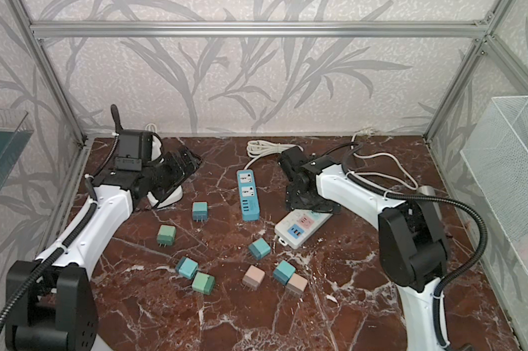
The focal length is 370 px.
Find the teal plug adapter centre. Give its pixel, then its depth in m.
(260, 248), 0.959 m
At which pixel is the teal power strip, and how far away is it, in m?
(247, 188), 1.073 m
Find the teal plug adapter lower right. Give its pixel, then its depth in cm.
(284, 270), 91.8 cm
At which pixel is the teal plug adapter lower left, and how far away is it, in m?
(188, 267), 0.925 m
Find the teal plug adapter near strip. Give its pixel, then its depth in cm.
(200, 211), 103.1 cm
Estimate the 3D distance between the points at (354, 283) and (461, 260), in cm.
30.3
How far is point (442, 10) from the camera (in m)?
0.962
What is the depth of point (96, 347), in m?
0.562
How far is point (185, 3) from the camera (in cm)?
94.6
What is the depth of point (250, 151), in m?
1.193
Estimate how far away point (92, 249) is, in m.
0.511
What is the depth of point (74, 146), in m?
1.269
